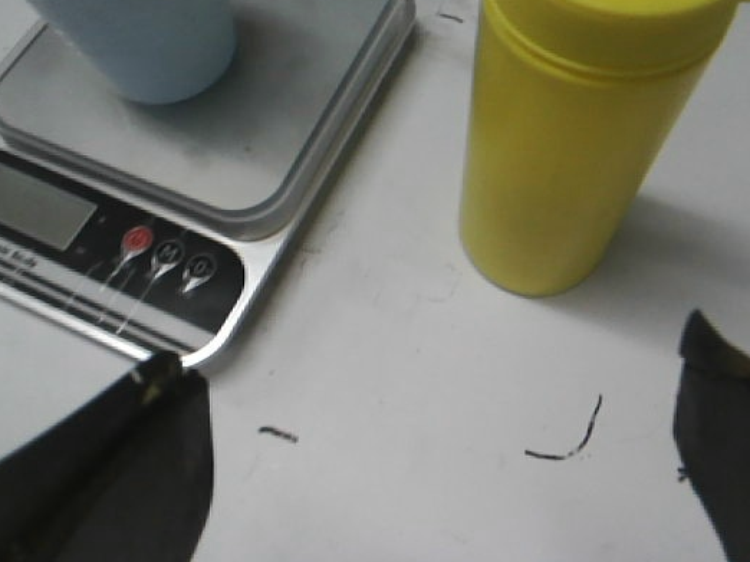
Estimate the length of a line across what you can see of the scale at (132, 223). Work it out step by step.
True span ~ 14.6 cm
Edges: (25, 37), (314, 197)
Span in the image = sqrt((314 - 25)**2 + (197 - 37)**2) = 330 px
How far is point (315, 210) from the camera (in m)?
0.31
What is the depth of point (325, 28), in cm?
31.2
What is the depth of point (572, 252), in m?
0.26
